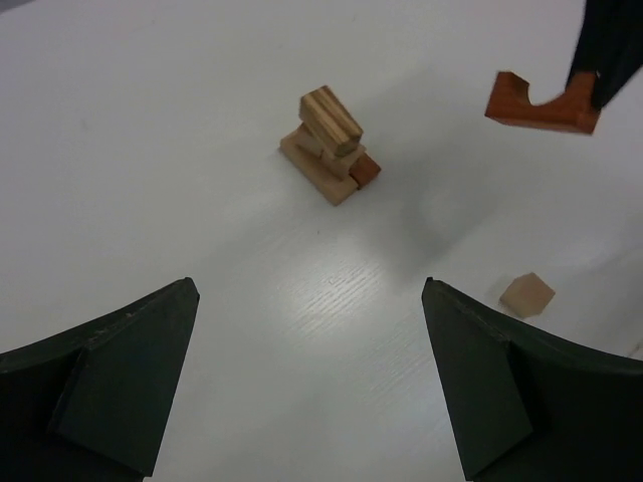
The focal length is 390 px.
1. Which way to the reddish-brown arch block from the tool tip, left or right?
Right.
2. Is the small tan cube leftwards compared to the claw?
No.
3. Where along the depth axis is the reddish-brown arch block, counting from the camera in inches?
9.3 in.
